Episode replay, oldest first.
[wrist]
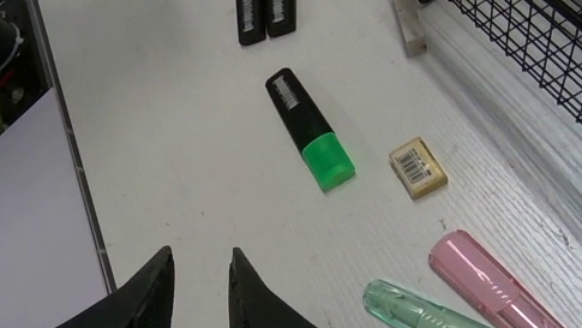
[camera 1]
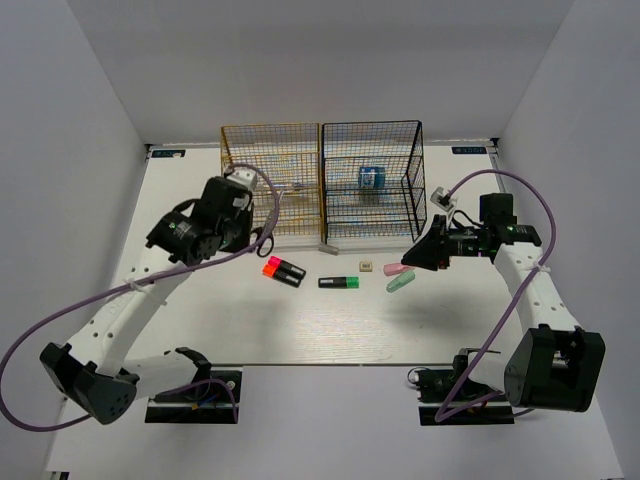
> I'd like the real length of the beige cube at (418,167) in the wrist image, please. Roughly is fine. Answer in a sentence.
Measured along its longest side, the beige cube at (418,167) in the wrist image is about 3 cm.
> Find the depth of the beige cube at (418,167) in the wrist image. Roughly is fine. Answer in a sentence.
The picture puts the beige cube at (418,167) in the wrist image at a depth of 29 cm.
